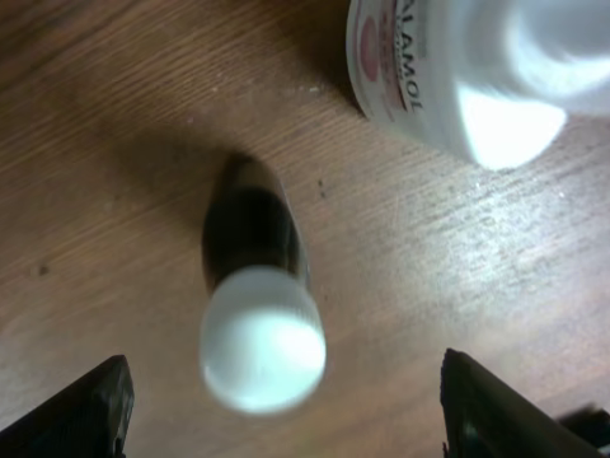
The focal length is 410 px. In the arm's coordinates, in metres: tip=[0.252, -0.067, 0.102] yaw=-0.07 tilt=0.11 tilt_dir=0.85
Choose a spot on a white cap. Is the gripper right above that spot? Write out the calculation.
White cap: pixel (262, 328)
Spot straight below the gripper: (269, 379)
Offset right in the picture ~ -0.002 m
Offset up in the picture ~ 0.012 m
Picture right, in the arm's axes = (cos(yaw), sin(yaw)) = (cos(-0.07), sin(-0.07)) = (0.998, -0.070)
Picture up, in the arm's axes = (-sin(yaw), cos(yaw)) = (0.070, 0.998)
Move = offset right * picture right + offset up * picture up = -0.002 * (0.998, -0.070) + 0.012 * (0.070, 0.998) = (-0.001, 0.012) m
New position = tip + move = (0.252, -0.067) + (-0.001, 0.012) = (0.251, -0.055) m
Distance to move = sqrt((-0.001)**2 + 0.012**2) = 0.012 m
Lined up (within 0.02 m)? 0.012 < 0.02, so yes
